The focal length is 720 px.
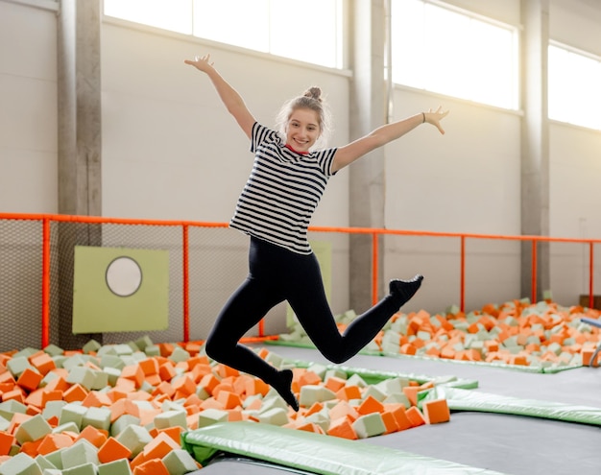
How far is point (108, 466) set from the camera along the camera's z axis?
2588mm

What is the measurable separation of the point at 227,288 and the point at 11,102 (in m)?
2.61

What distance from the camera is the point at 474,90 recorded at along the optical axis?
9.88 meters

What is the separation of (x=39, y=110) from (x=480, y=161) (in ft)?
19.5

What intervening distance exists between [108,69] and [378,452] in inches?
191

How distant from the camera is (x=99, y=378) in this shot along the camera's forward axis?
4336 mm

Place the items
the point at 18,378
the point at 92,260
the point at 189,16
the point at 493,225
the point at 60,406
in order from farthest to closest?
the point at 493,225
the point at 189,16
the point at 92,260
the point at 18,378
the point at 60,406

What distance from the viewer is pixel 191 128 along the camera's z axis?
697cm

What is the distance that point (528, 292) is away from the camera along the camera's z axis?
10.2 m

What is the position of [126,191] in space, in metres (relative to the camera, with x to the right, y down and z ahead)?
(-1.58, -0.42, 6.50)

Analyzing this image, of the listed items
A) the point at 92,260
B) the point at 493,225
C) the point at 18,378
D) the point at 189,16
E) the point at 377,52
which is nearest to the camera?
the point at 18,378

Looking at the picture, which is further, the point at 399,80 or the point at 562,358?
the point at 399,80

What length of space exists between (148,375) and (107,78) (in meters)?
2.97

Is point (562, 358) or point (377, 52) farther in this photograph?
point (377, 52)

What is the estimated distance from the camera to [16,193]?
5.95 metres

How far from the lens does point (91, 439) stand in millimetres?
3061

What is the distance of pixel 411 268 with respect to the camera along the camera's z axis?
8859 millimetres

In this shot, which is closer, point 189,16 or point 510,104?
point 189,16

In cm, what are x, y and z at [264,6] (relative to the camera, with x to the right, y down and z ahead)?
(-38, -244, 760)

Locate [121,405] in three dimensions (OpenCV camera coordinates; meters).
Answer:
(-0.87, 0.81, 3.48)

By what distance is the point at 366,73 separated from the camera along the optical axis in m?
8.21

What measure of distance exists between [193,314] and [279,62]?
284cm

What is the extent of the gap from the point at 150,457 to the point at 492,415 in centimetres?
166
